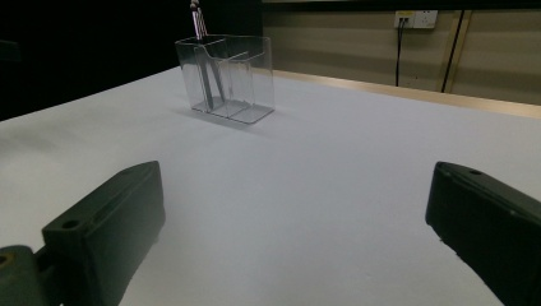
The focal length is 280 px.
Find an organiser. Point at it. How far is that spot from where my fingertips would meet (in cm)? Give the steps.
Where the fingertips would meet: pixel (291, 168), depth ≈ 11.2 cm
Organiser: pixel (226, 60), depth ≈ 33.7 cm
Ahead = object depth − fingertip depth = 33.7 − 11.2 = 22.5 cm
Right of the fingertips ≈ -6.2 cm
Down from the fingertips ≈ -11.8 cm
Distance = √(ahead² + right² + down²) = √(22.5² + (-6.2)² + (-11.8)²) = 26.2 cm
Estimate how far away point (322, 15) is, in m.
1.470
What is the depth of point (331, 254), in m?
0.189
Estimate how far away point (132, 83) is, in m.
0.592
